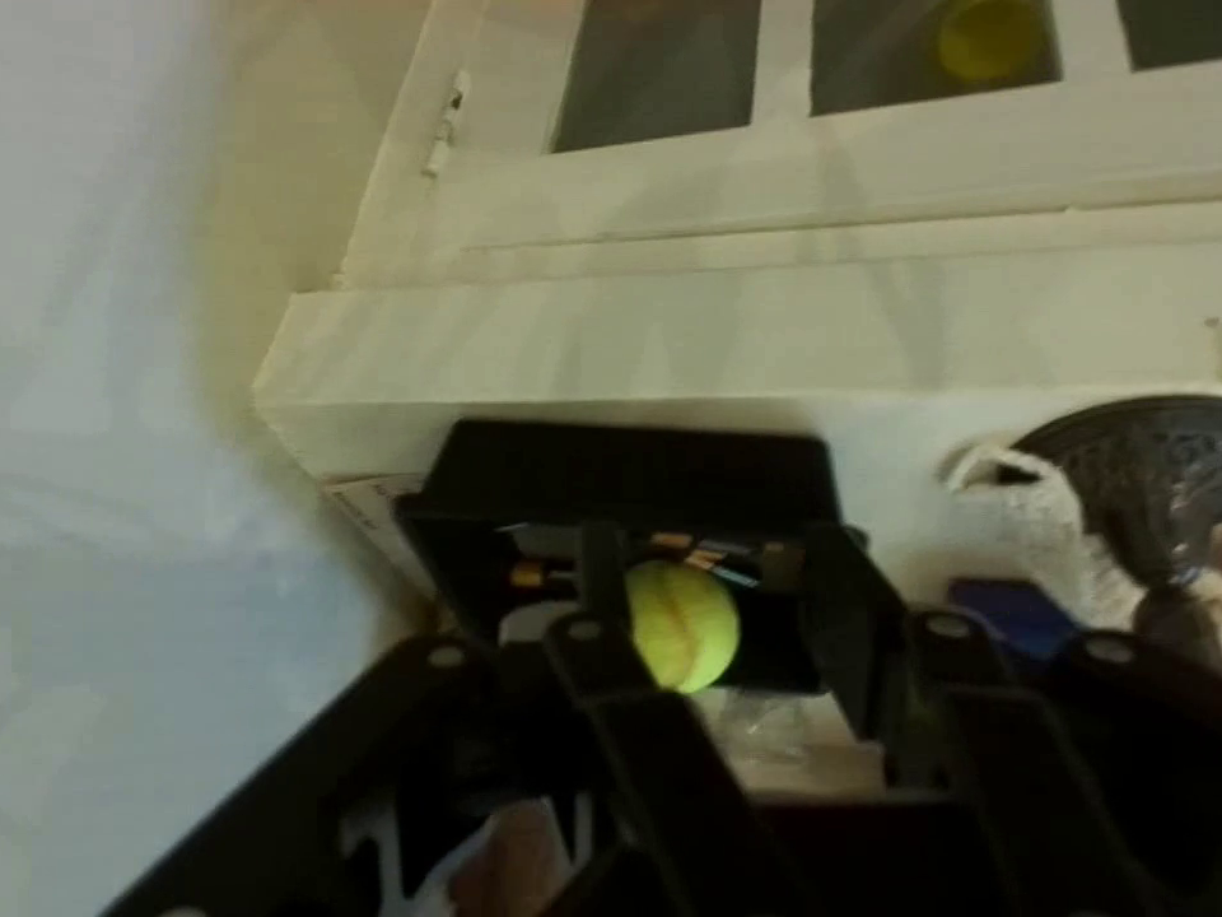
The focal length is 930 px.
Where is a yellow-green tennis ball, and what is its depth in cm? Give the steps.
Pixel: (685, 615)
Endpoints: (677, 565), (694, 690)
Apparent size = √((694 − 677)² + (690 − 565)²) = 126 px
Actual size ≈ 5.6 cm
Depth = focal length × actual size / apparent size = 930 × 5.6 / 126 = 41.3 cm
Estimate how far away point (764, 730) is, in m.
0.514
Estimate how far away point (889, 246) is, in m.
0.380
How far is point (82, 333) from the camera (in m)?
0.311
